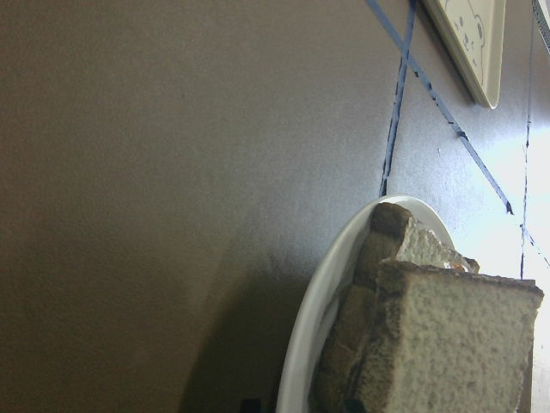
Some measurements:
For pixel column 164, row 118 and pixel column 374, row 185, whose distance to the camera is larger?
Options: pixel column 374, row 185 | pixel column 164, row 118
pixel column 374, row 185
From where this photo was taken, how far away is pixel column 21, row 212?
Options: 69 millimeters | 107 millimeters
107 millimeters
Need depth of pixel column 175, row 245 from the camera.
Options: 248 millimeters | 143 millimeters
143 millimeters
